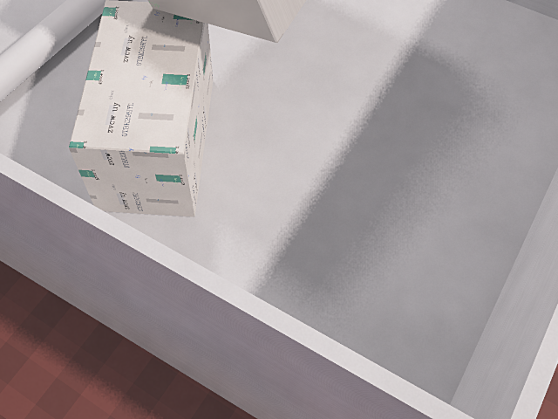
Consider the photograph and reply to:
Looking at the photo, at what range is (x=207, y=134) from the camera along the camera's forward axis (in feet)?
1.610

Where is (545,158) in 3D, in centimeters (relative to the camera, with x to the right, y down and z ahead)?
(18.9, -3.6, 48.7)

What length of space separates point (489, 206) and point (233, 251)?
0.178 metres

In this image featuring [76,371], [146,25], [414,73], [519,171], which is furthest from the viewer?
[414,73]

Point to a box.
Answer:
[144, 111]

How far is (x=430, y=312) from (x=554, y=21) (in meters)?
0.280

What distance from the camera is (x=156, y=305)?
0.313 m

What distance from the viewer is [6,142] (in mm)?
483

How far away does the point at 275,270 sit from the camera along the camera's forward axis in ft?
1.442

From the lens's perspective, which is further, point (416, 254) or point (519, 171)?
point (519, 171)

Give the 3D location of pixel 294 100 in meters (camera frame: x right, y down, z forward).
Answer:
(0.011, -0.082, 0.508)

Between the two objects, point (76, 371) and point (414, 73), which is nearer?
point (76, 371)

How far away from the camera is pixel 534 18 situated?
1.815 feet

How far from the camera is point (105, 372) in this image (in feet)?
1.334

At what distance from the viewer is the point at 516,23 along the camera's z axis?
551mm

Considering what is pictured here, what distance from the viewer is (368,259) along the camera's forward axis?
0.445 m

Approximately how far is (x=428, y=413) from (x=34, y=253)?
0.765 feet

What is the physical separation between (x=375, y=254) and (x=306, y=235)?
0.154 ft
